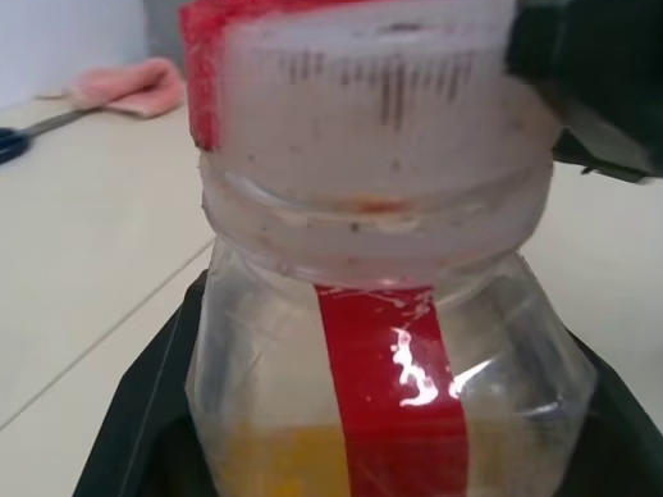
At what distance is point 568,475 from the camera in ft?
0.215

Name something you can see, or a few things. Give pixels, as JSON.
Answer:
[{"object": "drink", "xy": [282, 479]}]

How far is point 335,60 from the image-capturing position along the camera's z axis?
0.202 ft

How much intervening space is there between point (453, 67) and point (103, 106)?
0.667m

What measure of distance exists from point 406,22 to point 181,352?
0.051 metres

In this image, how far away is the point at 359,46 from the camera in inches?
2.40

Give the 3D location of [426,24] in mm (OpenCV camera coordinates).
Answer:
(12, -27, 61)

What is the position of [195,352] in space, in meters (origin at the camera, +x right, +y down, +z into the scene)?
(-0.018, 0.014, 0.066)

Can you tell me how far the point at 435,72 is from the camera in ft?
0.204

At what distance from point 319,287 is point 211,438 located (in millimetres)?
22

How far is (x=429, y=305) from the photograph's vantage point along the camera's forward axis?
0.062 metres

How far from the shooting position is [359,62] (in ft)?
0.202

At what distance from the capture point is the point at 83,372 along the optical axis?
0.287 metres

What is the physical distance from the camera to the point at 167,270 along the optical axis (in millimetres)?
368
